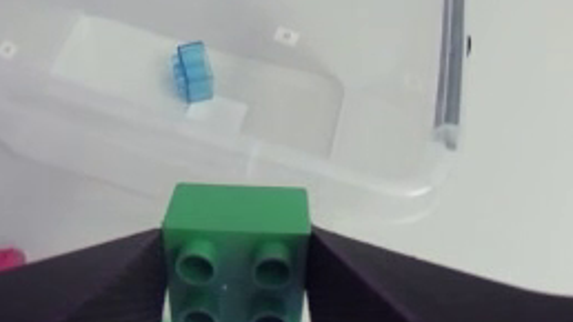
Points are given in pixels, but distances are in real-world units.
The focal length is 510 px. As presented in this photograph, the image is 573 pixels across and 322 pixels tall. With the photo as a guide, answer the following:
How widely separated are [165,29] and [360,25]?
6.15 inches

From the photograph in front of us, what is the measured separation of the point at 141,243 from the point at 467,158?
1.093 feet

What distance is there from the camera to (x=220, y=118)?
1.191ft

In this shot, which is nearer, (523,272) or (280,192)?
(280,192)

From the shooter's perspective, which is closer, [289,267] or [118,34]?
[289,267]

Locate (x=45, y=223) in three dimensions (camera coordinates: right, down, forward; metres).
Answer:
(-0.163, 0.046, 0.316)

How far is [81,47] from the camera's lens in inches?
14.80

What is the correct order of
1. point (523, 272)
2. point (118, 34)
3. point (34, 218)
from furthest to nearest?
point (118, 34), point (523, 272), point (34, 218)

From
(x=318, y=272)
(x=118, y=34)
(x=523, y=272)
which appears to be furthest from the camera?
(x=118, y=34)

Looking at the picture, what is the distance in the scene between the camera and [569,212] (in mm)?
368

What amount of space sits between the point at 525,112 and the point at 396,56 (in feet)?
0.575

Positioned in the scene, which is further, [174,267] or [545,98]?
[545,98]

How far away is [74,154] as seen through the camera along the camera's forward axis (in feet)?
0.990

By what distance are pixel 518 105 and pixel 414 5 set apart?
184mm

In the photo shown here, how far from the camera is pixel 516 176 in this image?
1.233ft

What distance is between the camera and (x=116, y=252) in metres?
0.080

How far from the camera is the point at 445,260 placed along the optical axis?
341mm

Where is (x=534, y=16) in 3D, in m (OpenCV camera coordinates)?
(0.252, -0.138, 0.451)

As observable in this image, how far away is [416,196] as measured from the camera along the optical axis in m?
0.165

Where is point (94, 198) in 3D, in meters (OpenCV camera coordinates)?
(-0.130, 0.028, 0.328)

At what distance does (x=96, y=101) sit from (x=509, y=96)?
35.6 centimetres

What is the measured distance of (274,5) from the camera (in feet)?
1.093

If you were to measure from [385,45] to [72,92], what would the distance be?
0.747 ft
